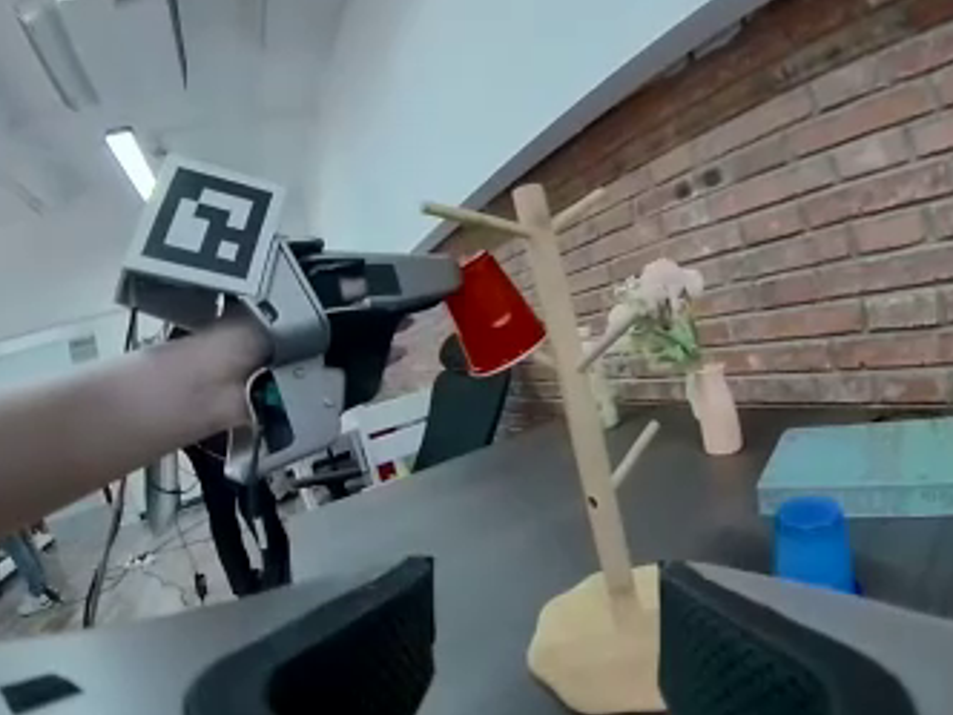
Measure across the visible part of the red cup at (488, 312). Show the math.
Actual span ≈ 5.4 cm
Opposite edges: (457, 336), (518, 292)
Apparent span = √((518 - 457)² + (336 - 292)²) = 75 px
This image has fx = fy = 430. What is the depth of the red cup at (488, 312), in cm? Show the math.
Distance = focal length × actual span / apparent span = 430 × 5.4 / 75 = 31.0 cm
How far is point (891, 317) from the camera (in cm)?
54.9
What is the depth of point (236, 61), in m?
2.290
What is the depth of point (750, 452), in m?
0.582
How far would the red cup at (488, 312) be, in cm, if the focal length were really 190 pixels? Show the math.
Distance = focal length × actual span / apparent span = 190 × 5.4 / 75 = 13.7 cm
